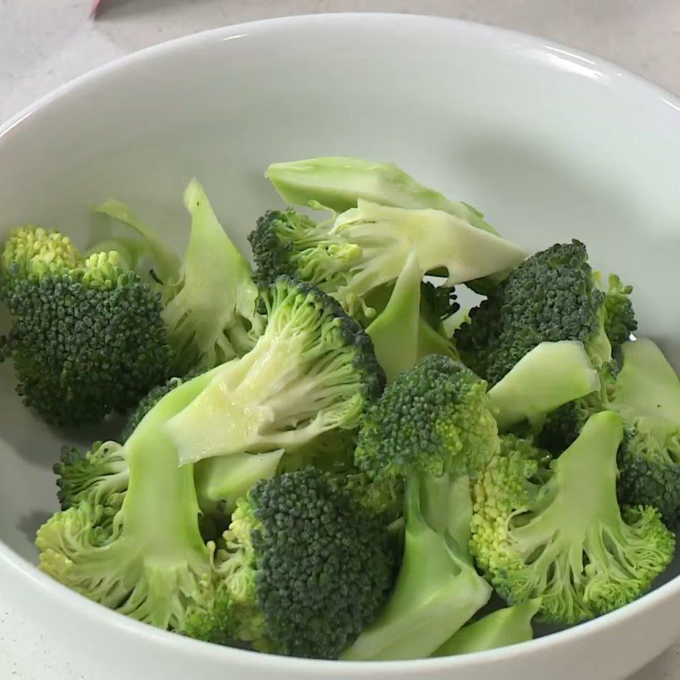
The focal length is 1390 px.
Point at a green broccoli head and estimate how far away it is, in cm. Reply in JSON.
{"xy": [374, 250], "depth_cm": 40.2}
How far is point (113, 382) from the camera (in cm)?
39.9
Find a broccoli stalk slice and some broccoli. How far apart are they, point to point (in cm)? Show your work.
Broccoli stalk slice: at (140, 532), depth ~ 35.6 cm
Broccoli: at (437, 503), depth ~ 36.1 cm
Gap in the image plane ~ 7.6 cm
Depth gap = 36.1 - 35.6 = 0.5 cm
Straight-line distance = sqrt(gap in the image plane**2 + depth gap**2) = sqrt(7.6**2 + 0.5**2) = 7.6 cm
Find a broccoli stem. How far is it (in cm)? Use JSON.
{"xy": [360, 184], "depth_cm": 41.4}
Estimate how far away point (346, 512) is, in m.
0.35
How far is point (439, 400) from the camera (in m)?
0.35
